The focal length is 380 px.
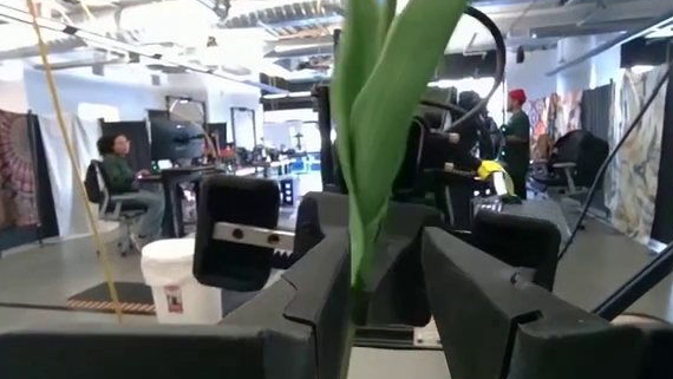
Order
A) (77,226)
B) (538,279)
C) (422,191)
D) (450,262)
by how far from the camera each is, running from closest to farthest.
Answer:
(450,262)
(538,279)
(422,191)
(77,226)

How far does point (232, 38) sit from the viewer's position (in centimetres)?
500.9

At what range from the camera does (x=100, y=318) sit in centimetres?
274.7

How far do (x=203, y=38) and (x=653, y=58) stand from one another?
218.36 inches

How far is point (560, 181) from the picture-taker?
4088 millimetres

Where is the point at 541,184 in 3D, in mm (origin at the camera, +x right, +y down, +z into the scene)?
(2386, -56, 4334)

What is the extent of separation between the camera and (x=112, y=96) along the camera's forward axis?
504.0 centimetres

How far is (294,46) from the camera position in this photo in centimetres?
508.2

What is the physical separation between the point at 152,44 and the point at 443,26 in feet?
18.020

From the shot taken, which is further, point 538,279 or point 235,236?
point 235,236

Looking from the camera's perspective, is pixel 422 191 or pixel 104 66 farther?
pixel 104 66

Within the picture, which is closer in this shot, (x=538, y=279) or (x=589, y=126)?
(x=538, y=279)

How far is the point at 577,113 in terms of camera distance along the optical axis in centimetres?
469.7

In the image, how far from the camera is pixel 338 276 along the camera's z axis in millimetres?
78

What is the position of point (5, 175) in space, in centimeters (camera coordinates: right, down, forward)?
(-366.5, -15.9, 435.2)

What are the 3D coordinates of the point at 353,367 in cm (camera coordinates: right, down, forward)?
(2.6, 26.8, 57.4)

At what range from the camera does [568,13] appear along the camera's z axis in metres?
4.548

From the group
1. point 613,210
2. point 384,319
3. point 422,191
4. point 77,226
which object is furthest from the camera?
point 77,226

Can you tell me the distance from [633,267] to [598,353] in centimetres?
376.4

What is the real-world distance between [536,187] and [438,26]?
4.900 m

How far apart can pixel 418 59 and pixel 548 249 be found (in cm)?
14.0

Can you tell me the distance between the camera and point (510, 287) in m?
0.068

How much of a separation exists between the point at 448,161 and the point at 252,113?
5256 millimetres
